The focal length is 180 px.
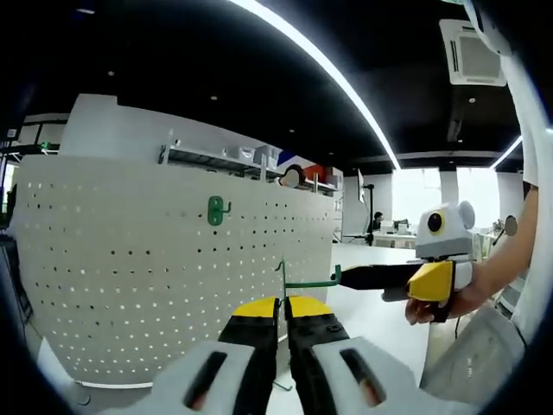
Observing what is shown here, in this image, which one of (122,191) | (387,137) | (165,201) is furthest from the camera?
(387,137)

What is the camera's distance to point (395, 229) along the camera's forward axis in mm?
3337

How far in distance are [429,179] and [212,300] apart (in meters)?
6.03

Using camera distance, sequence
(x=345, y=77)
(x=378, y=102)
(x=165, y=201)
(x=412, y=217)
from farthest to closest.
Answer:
(x=412, y=217)
(x=378, y=102)
(x=345, y=77)
(x=165, y=201)

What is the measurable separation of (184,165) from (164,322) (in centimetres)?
267.0

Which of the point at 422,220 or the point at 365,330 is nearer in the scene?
the point at 422,220

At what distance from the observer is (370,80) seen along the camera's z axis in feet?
5.99

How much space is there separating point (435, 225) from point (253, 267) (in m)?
0.29

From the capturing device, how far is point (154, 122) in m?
2.01

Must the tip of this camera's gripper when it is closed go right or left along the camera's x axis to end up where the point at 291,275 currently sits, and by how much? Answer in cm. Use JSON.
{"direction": "right", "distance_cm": 3.2}

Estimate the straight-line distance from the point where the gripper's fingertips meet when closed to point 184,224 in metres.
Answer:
0.17

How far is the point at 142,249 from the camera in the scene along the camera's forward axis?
0.604ft

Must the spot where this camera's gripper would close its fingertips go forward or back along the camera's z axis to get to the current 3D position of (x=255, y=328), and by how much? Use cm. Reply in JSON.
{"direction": "back", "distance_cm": 5.3}

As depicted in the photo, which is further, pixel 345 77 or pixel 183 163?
pixel 183 163

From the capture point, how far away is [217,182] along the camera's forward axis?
0.27 metres

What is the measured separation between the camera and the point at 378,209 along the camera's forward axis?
4978 mm

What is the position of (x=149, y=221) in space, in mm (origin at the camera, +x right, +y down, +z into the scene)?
(-166, 14, 193)

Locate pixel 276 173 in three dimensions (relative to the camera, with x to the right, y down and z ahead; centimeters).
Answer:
(-2.7, -60.2, 287.7)

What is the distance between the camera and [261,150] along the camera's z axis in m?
2.86

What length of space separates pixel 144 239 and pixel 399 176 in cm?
603.1

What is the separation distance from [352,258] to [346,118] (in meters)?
2.69

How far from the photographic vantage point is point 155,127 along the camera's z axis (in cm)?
204.4

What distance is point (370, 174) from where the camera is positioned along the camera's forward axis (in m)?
5.21

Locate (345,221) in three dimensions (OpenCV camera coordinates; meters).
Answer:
(2.006, 0.319, 5.262)

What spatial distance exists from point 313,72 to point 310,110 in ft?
2.98

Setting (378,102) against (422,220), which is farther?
(378,102)

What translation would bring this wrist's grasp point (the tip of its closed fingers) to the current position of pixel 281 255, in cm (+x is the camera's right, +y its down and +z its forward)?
(0.8, 4.1, 24.6)
